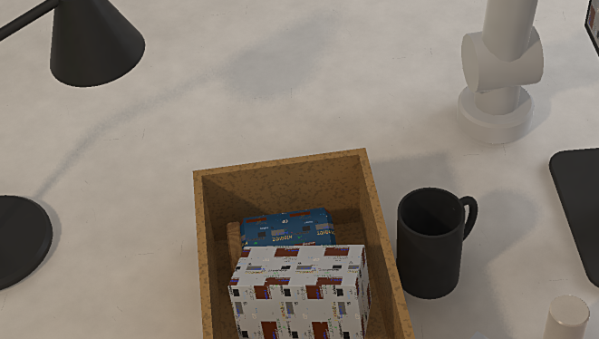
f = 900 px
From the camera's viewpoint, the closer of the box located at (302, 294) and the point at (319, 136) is the box located at (302, 294).
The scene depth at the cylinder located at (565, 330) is 36.0 inches.
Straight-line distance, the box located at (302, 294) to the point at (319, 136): 15.5 inches.
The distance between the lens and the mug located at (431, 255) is 38.3 inches.
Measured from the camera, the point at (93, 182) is 47.0 inches away.
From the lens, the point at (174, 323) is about 40.5 inches away.
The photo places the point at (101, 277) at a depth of 42.5 inches.
